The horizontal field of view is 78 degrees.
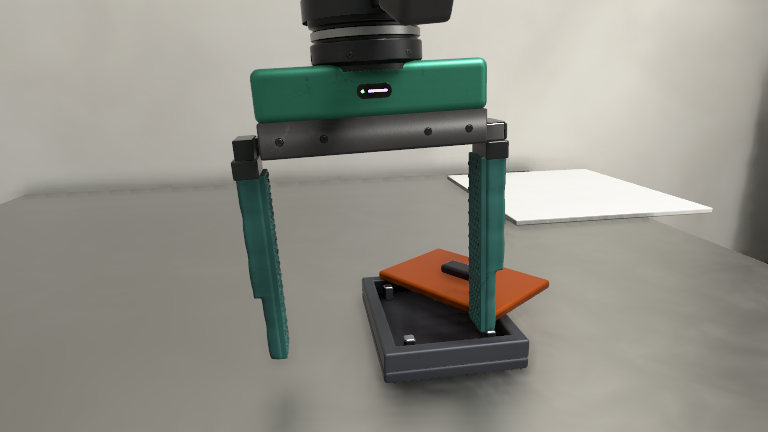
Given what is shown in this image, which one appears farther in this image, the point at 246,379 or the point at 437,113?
the point at 246,379

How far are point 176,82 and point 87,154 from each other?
0.215 m

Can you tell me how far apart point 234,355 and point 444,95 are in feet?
0.778

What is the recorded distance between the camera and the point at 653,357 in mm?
338

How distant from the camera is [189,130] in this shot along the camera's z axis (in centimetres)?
90.7

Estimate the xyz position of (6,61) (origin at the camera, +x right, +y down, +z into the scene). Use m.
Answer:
(-0.656, -0.268, 0.830)

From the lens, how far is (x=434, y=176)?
0.991m

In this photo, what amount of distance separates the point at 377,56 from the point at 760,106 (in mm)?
1210

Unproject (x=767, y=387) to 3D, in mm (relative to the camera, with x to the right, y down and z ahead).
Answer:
(244, 109, 303)

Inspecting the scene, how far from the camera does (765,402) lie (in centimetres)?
29.0

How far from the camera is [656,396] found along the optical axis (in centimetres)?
29.7

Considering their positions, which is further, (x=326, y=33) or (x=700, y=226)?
(x=700, y=226)

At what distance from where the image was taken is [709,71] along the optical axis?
1.042m

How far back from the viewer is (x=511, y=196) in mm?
776

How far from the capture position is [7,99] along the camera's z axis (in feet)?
2.774

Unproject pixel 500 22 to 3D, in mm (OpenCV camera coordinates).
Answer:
(230, -382, 944)

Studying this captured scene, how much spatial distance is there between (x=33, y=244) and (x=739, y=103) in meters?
1.359

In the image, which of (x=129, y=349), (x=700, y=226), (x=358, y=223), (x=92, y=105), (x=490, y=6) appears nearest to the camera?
(x=129, y=349)

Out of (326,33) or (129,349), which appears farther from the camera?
(129,349)

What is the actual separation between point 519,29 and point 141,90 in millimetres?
733

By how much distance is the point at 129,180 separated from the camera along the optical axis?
2.997 ft

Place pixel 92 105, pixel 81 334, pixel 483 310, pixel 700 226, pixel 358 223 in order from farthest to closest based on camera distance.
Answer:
pixel 700 226 → pixel 92 105 → pixel 358 223 → pixel 81 334 → pixel 483 310

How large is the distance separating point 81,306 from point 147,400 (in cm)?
18.4
